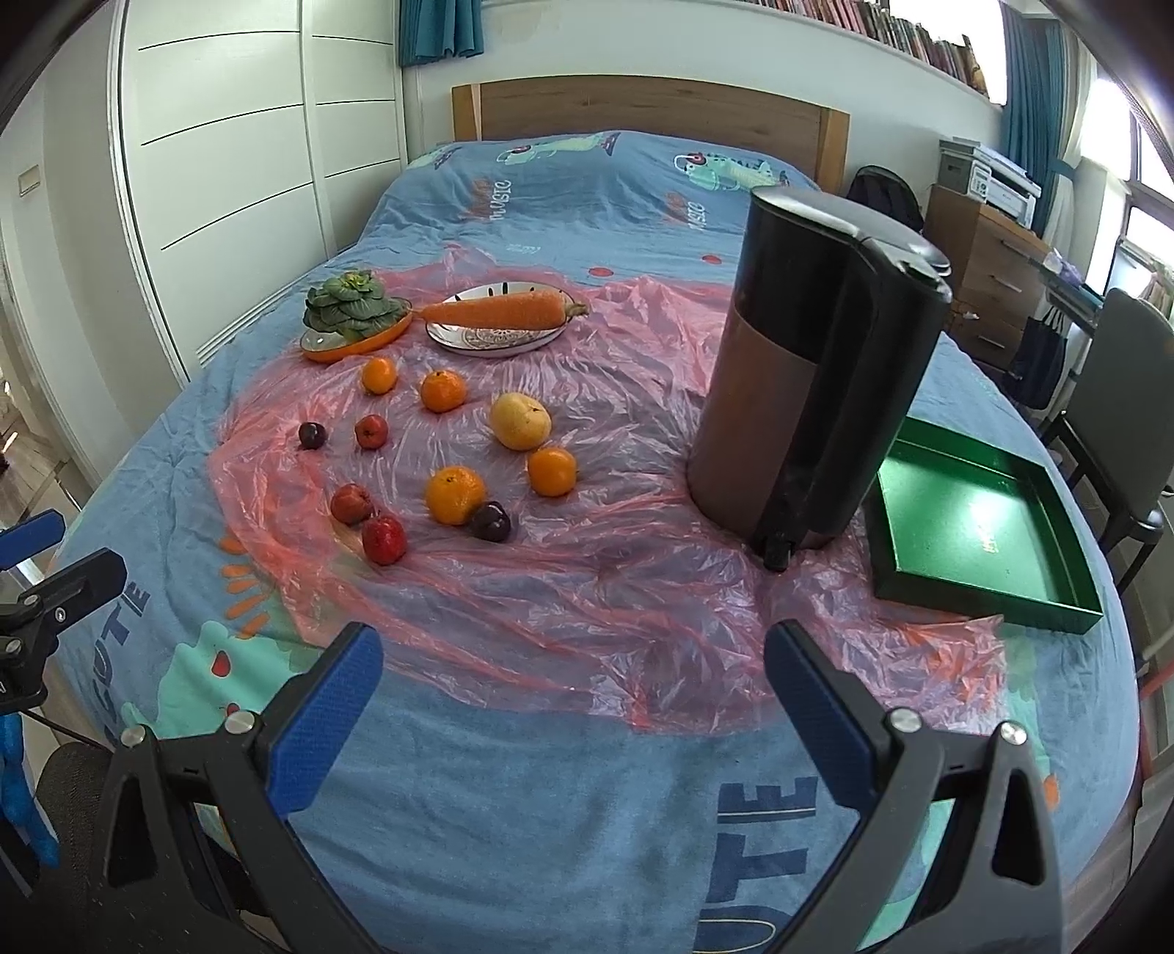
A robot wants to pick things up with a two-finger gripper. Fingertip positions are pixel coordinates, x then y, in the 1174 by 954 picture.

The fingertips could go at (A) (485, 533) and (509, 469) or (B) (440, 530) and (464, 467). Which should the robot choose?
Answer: B

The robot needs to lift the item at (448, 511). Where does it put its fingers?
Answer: [[408, 500], [506, 492]]

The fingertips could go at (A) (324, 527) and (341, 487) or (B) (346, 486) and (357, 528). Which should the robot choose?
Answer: B

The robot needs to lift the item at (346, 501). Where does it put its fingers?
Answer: [[320, 509], [382, 489]]

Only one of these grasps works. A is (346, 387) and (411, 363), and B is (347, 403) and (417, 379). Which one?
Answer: A

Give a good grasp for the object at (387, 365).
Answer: [[346, 387], [412, 364]]

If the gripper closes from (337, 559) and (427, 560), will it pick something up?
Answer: No

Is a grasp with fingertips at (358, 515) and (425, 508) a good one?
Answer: No

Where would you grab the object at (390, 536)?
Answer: [[343, 542], [431, 543]]

